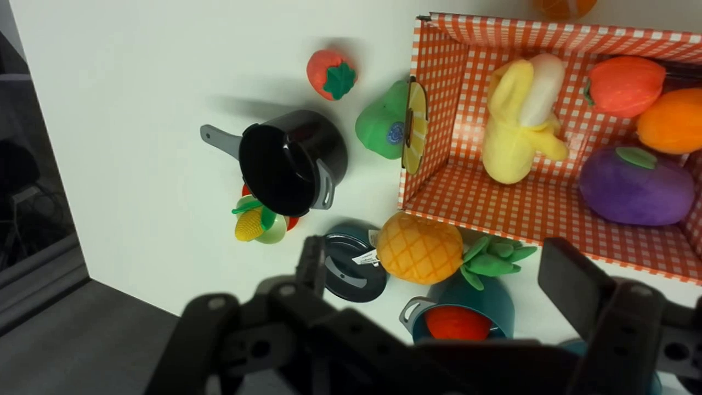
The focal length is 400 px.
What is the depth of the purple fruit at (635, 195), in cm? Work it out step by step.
Real span ≈ 6.8 cm
Opposite edges: (634, 225), (639, 147)
Apparent span = √((639 − 634)² + (225 − 147)²) = 78 px
Depth = focal length × real span ÷ apparent span = 400 × 6.8 ÷ 78 = 34.9 cm
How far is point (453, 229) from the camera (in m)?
0.461
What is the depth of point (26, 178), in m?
2.628
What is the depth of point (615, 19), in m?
0.349
